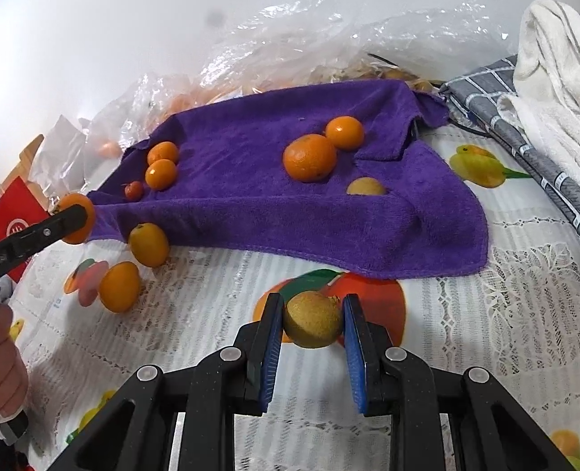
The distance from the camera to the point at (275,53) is 12.9 inches.
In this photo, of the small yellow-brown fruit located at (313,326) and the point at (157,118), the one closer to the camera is the small yellow-brown fruit located at (313,326).
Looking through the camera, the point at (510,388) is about 3.2 inches away.
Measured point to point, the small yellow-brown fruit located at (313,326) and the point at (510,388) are 3.9 inches apart.
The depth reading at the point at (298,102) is 11.8 inches.
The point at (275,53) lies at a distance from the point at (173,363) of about 15.0 inches.
